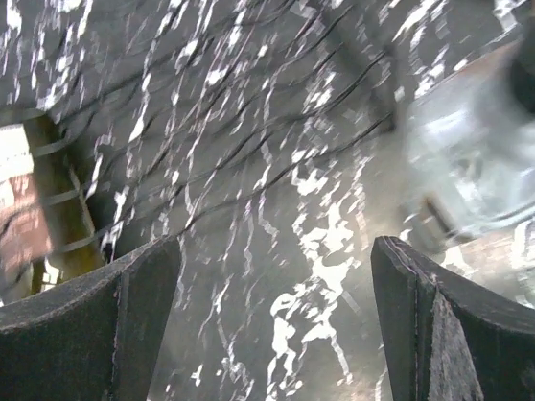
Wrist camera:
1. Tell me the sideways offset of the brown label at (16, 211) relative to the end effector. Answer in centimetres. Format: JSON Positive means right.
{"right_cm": -22.5}
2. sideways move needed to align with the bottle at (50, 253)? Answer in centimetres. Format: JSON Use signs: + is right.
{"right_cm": -19.6}
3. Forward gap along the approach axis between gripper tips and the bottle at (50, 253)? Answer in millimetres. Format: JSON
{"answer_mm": 103}
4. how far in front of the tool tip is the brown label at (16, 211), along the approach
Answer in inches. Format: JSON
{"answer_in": 5.2}
